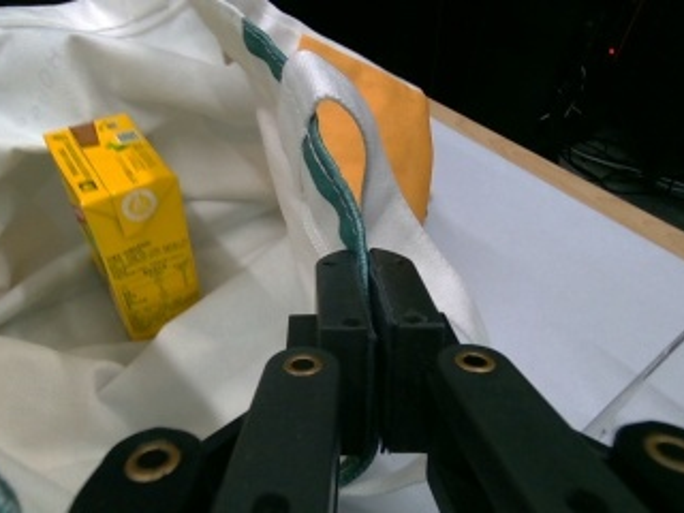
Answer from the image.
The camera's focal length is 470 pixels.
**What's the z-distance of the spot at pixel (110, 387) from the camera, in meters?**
0.208 meters

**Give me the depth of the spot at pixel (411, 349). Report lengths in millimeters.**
77 millimeters

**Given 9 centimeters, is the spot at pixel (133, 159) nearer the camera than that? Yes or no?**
no

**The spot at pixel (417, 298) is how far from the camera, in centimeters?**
8.7 centimeters

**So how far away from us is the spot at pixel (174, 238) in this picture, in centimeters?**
21.0 centimeters

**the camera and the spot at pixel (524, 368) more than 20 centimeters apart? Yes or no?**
yes

